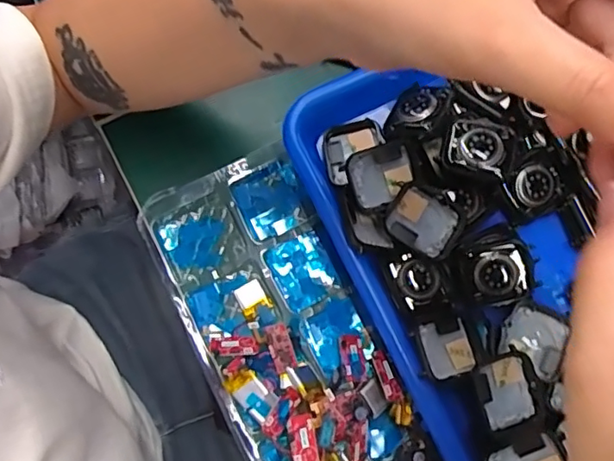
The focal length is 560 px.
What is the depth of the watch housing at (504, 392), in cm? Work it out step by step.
Edges: (494, 360), (516, 425)
Real size ≈ 3.7 cm
Apparent size = √((516 - 494)² + (425 - 360)²) = 69 px
Distance from the camera = focal length × real size / apparent size = 560 × 3.7 / 69 = 30.0 cm
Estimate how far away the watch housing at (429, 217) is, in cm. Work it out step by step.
Edges: (395, 199), (455, 241)
Real size ≈ 4.2 cm
Apparent size = √((455 - 395)² + (241 - 199)²) = 73 px
Distance from the camera = focal length × real size / apparent size = 560 × 4.2 / 73 = 32.2 cm
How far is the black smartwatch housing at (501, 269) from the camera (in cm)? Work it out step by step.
Edges: (458, 267), (533, 268)
Real size ≈ 4.4 cm
Apparent size = √((533 - 458)² + (268 - 267)²) = 75 px
Distance from the camera = focal length × real size / apparent size = 560 × 4.4 / 75 = 32.9 cm
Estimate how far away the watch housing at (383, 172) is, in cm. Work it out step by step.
Edges: (350, 186), (411, 165)
Real size ≈ 3.8 cm
Apparent size = √((411 - 350)² + (186 - 165)²) = 65 px
Distance from the camera = focal length × real size / apparent size = 560 × 3.8 / 65 = 32.7 cm
